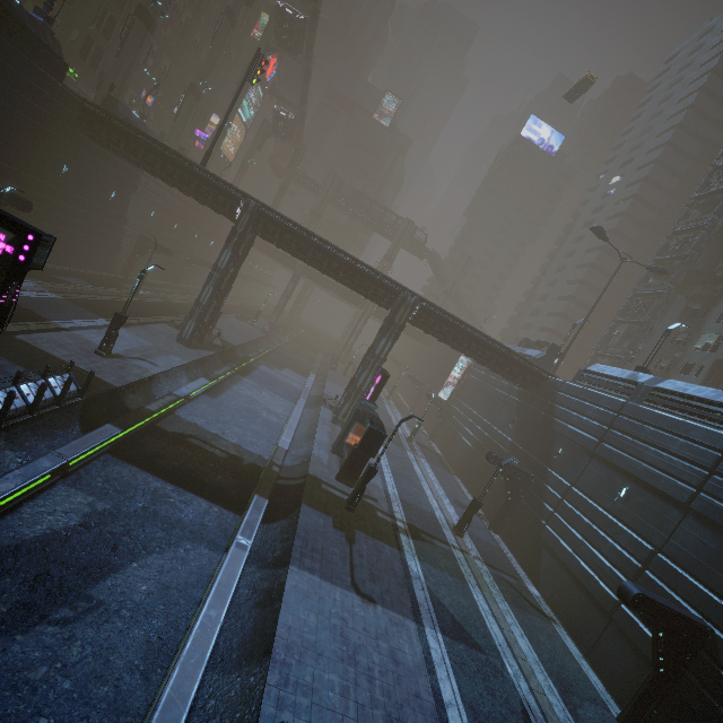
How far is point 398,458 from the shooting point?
98.1 feet

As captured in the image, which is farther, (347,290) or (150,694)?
(347,290)

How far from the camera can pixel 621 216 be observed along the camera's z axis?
5684 cm

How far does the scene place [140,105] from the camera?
43.7 m

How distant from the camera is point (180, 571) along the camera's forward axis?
11.2m

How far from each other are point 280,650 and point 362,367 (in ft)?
71.4

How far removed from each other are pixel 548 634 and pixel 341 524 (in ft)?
36.0

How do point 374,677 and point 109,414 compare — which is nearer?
point 374,677

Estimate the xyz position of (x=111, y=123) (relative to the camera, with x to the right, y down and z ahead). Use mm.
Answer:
(-17045, -16199, 24625)

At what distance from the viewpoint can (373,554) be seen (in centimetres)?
1538

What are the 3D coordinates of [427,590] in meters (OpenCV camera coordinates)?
(2.75, 9.51, 15.02)

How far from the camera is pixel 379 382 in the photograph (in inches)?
978

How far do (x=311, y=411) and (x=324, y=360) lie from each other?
31.4 metres

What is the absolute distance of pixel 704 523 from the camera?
49.4 feet

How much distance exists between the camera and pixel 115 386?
55.7 ft

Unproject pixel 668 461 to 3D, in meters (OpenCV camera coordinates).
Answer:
(14.78, 4.82, 17.42)

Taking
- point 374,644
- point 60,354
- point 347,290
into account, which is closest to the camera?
point 374,644

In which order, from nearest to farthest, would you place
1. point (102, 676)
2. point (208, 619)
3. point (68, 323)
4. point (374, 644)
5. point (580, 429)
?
point (102, 676)
point (208, 619)
point (374, 644)
point (68, 323)
point (580, 429)

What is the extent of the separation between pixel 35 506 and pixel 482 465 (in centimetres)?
2925

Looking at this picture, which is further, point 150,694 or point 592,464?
point 592,464

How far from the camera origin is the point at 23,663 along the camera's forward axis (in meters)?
7.38

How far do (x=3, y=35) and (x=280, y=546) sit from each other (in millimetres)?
29993

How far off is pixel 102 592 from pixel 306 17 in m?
60.3
